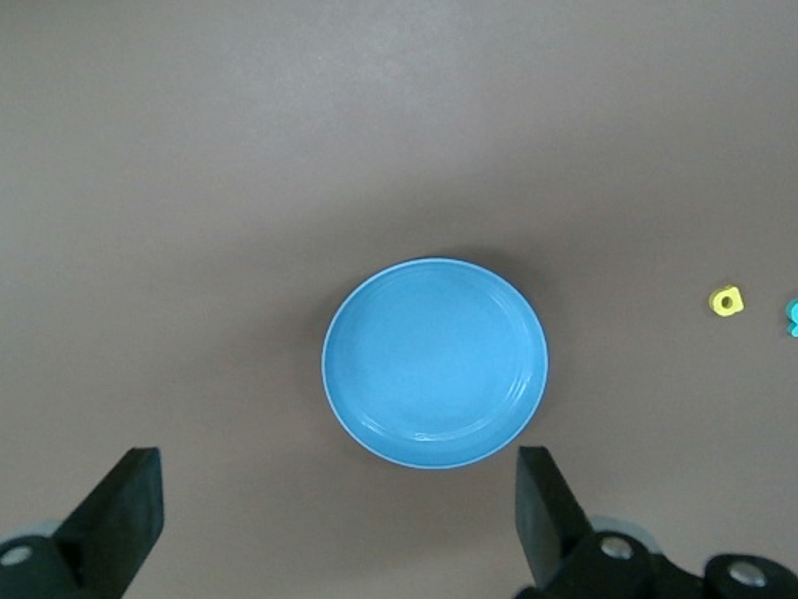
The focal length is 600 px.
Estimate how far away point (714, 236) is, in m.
0.527
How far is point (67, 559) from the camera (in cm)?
10.9
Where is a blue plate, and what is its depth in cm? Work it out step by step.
Location: (433, 351)
Opposite edges: (323, 363), (547, 363)
Apparent size = 547 − 323 = 224 px
True size ≈ 19.6 cm
Depth = focal length × true size ÷ apparent size = 600 × 19.6 ÷ 224 = 52.5 cm
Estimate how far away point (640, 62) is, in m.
0.500
